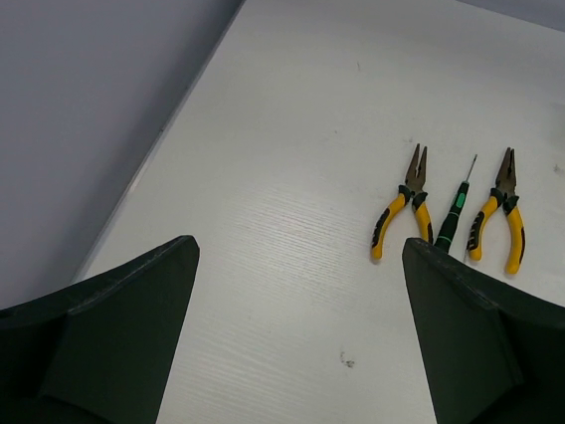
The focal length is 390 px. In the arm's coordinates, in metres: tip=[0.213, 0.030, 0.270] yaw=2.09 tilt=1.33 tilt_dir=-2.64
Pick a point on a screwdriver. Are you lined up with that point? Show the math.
Screwdriver: pixel (448, 231)
Spot straight below the gripper: (290, 331)
Offset right in the image ≈ 0.172 m
Offset up in the image ≈ 0.107 m
Image right, in the arm's axes = (cos(yaw), sin(yaw)) = (cos(2.09), sin(2.09)) = (-0.496, 0.868)
Image up, in the arm's axes = (-sin(yaw), cos(yaw)) = (-0.868, -0.496)
Move = offset right × image right + offset up × image up = 0.172 × (-0.496, 0.868) + 0.107 × (-0.868, -0.496) = (-0.178, 0.096) m
New position = tip + move = (0.213, 0.030) + (-0.178, 0.096) = (0.035, 0.126) m
Length of the move = √((-0.178)² + 0.096²) = 0.202 m
Lined up (within 0.02 m)? 0.202 ≥ 0.02, so no
